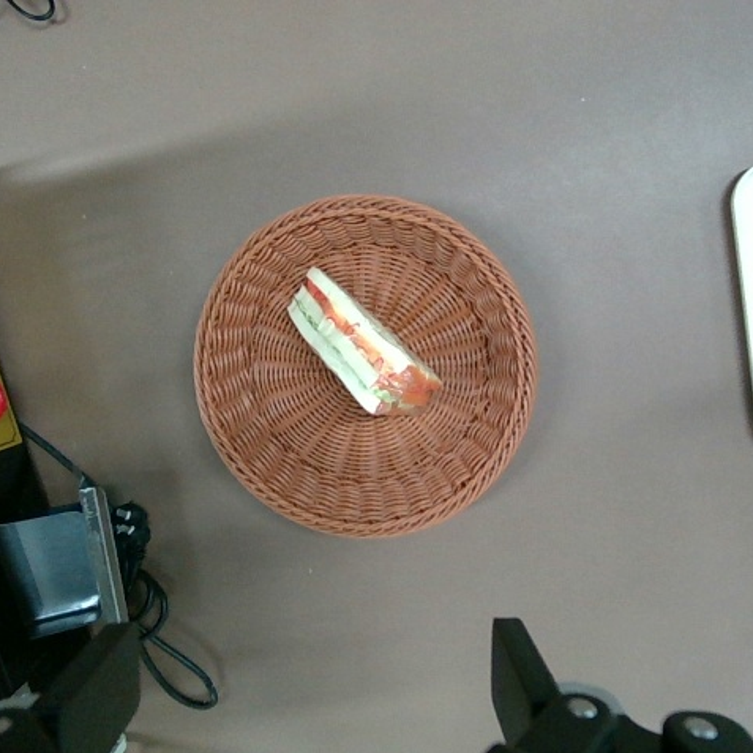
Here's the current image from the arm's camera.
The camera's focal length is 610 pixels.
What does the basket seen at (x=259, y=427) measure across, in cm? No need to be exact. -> 29 cm
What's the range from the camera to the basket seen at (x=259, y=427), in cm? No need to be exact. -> 57 cm
